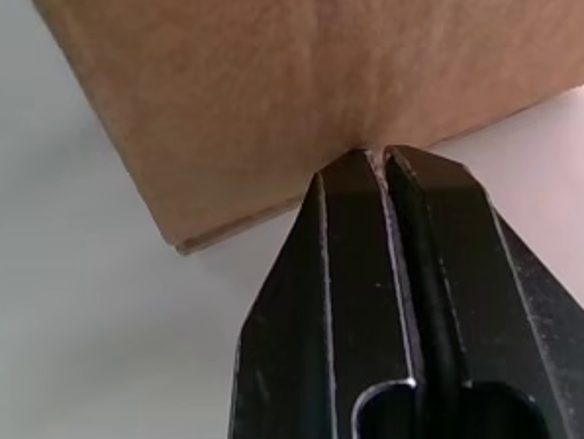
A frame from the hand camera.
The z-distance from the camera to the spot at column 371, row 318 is 6.4 cm.
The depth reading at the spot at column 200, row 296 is 10.4 cm.
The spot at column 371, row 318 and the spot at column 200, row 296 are 4.4 cm apart.
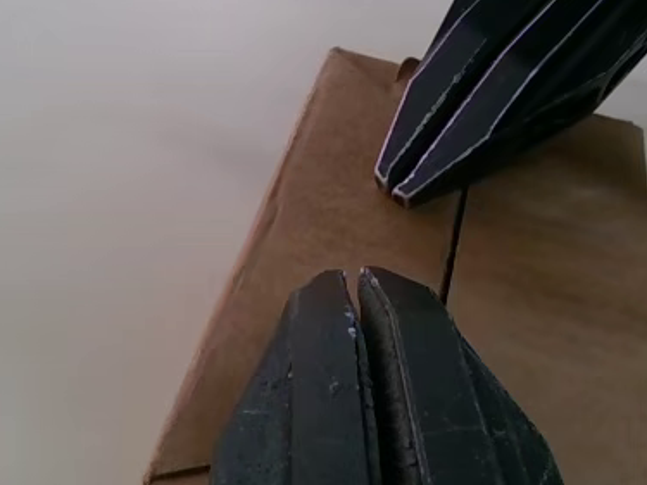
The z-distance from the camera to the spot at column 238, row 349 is 10.1 cm.
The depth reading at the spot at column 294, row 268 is 11.3 cm.
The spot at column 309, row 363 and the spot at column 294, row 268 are 4.4 cm apart.
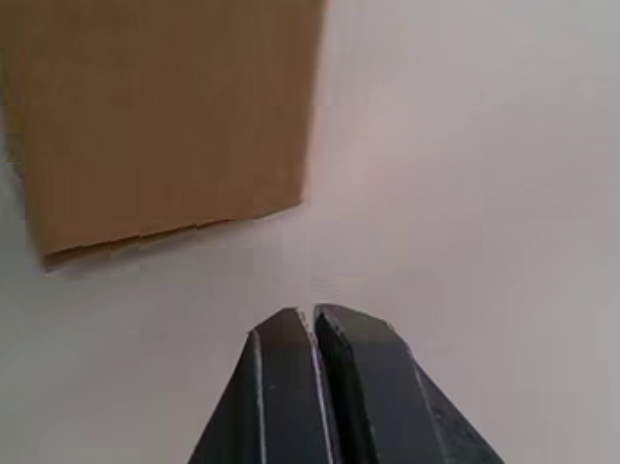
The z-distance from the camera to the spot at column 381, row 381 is 7.1 cm.
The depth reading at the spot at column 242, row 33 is 14.4 cm.
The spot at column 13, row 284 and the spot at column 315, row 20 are 9.9 cm apart.
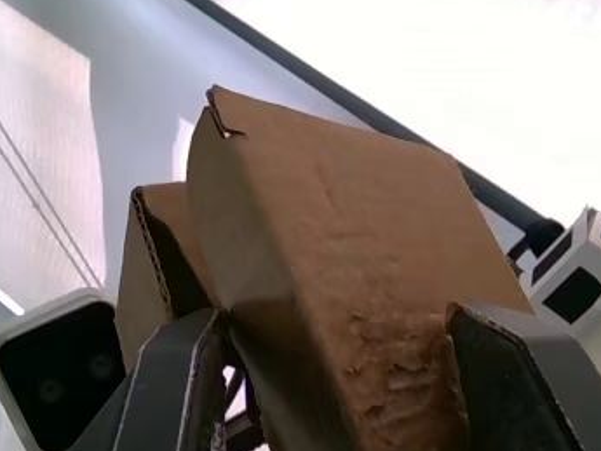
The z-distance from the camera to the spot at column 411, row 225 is 11.3 cm.
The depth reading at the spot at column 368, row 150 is 11.8 cm.
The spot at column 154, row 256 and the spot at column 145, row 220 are 0.7 cm apart.
